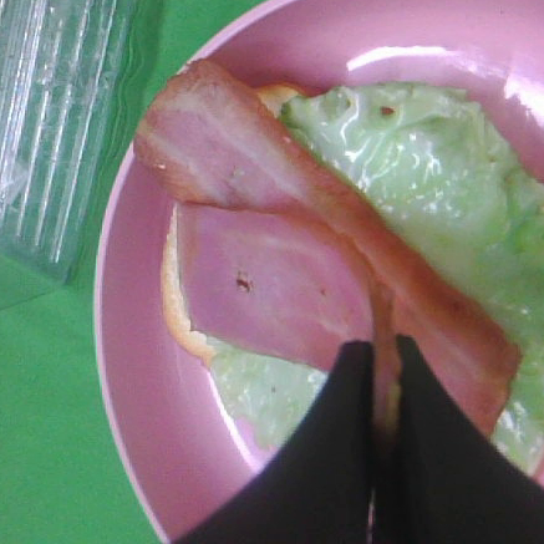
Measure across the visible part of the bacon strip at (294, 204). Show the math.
Actual span: about 12.7 cm
Edges: (156, 99), (514, 372)
Apparent span = sqrt((514 - 156)^2 + (372 - 99)^2) = 450 px
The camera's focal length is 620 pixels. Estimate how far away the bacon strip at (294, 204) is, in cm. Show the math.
Distance = focal length * actual span / apparent span = 620 * 12.7 / 450 = 17.5 cm
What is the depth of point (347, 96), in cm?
16.8
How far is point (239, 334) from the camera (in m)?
0.18
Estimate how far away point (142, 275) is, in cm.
20.8
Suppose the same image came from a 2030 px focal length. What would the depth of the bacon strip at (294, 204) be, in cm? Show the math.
Distance = focal length * actual span / apparent span = 2030 * 12.7 / 450 = 57.3 cm
